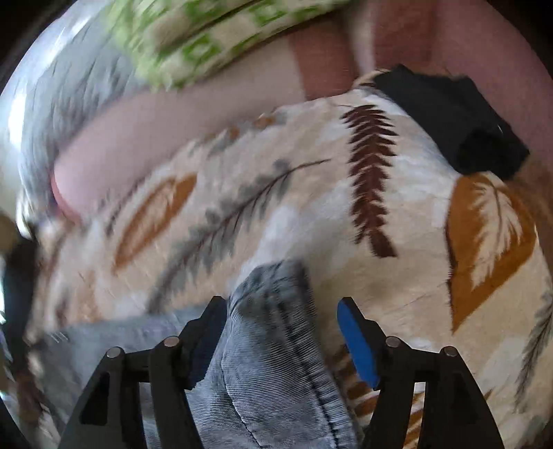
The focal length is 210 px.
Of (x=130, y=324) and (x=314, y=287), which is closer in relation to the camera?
(x=314, y=287)

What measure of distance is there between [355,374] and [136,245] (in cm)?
28.0

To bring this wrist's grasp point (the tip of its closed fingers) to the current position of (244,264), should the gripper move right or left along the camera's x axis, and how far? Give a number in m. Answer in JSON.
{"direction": "left", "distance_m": 0.030}

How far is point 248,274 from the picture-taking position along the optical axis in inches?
6.60

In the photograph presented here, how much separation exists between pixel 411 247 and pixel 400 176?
7.5cm

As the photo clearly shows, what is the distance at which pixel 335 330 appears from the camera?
0.136 meters

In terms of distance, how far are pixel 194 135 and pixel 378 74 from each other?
0.327 metres

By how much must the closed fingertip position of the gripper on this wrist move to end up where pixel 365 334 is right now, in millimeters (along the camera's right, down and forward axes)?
(34, 1, -52)

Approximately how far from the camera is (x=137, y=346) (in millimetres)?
165

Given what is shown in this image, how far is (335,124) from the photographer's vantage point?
23.5cm

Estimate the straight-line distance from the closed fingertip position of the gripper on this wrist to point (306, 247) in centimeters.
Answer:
5.4

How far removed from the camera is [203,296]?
17.3 cm

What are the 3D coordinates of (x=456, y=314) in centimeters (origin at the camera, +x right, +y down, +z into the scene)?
(13.2, 5.4, 11.2)

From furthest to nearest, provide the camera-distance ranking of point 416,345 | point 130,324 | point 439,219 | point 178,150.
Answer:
1. point 178,150
2. point 130,324
3. point 439,219
4. point 416,345

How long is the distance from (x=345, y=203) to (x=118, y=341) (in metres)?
0.284

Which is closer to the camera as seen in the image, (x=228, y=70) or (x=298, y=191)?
(x=298, y=191)

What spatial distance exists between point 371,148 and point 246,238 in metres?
0.163

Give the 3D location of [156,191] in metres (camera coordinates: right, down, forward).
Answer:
(-0.186, -0.077, 0.277)

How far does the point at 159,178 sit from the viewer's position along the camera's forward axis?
0.294 metres

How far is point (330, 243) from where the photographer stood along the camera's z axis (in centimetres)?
16.5

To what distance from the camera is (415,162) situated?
0.178 meters

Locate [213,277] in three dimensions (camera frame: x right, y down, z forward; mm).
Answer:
(-57, 30, 178)

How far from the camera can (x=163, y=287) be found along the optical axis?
19.2 centimetres

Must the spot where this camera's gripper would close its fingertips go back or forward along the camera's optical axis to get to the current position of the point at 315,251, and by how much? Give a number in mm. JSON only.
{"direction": "forward", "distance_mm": 36}

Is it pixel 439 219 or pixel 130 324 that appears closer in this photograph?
pixel 439 219

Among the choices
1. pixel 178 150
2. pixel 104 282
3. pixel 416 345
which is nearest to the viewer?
pixel 416 345

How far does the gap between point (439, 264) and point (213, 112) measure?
0.363m
